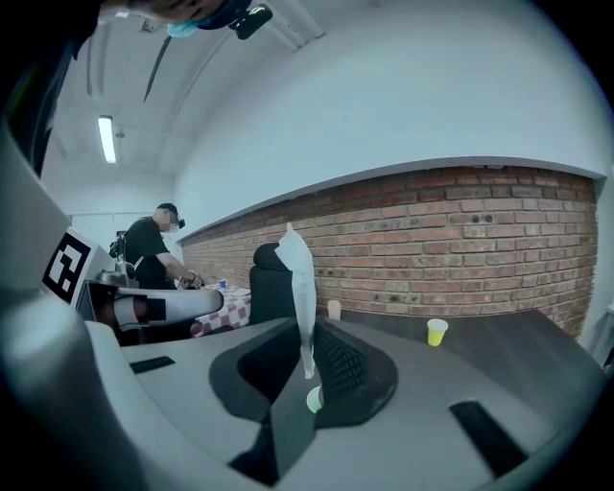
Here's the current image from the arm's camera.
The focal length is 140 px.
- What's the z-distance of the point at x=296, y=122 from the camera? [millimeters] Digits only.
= 661
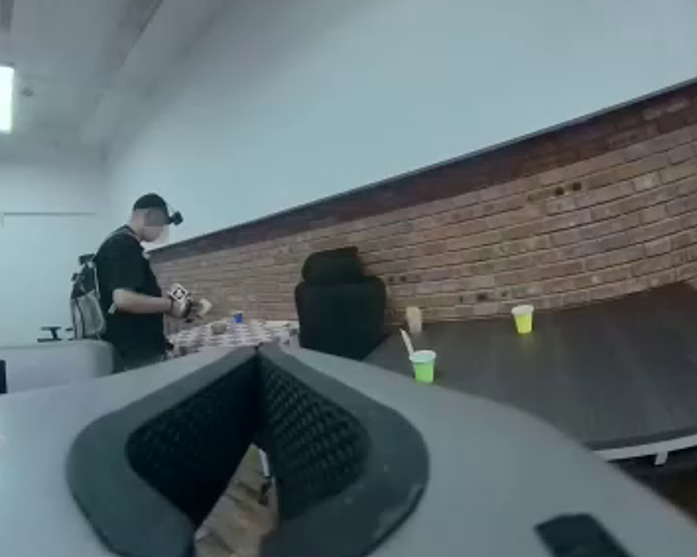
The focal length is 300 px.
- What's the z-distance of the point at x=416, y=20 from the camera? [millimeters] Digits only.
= 995
